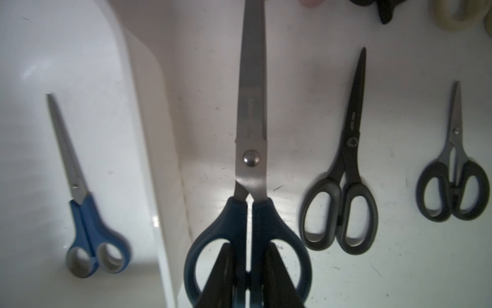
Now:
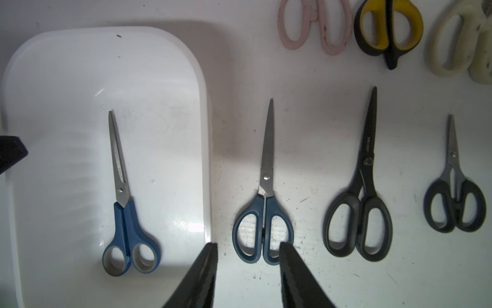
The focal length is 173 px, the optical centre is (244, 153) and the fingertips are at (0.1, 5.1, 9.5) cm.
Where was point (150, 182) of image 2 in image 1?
[107, 174]
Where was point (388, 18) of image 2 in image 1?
out of view
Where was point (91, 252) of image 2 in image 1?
[55, 255]
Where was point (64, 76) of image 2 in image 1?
out of view
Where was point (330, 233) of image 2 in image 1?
[306, 225]
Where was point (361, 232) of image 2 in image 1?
[342, 223]
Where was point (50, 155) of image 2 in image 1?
out of view
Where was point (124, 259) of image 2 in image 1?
[90, 260]
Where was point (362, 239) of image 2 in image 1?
[343, 231]
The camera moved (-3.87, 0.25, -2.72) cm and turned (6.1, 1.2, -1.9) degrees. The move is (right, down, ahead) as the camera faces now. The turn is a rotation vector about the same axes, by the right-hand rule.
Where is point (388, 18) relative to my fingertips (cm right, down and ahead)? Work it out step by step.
Match in image 1: out of view, so can't triangulate
Estimated depth: about 16.8 cm
Right of the camera: about 14.0 cm
Down from the camera: about -12.2 cm
From the fingertips = (right, down, depth) - fingertips = (14.0, -12.2, 16.8) - (0.1, 5.1, 9.5) = (13.9, -17.3, 7.3) cm
Between the fingers? no
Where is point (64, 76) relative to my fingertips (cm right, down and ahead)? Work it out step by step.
Match in image 1: out of view, so can't triangulate
Estimated depth: about 16.3 cm
Right of the camera: about -17.2 cm
Down from the camera: about -6.8 cm
From the fingertips = (right, down, depth) - fingertips = (-17.2, -6.8, 16.3) - (0.1, 5.1, 9.5) = (-17.3, -11.9, 6.8) cm
Between the fingers? no
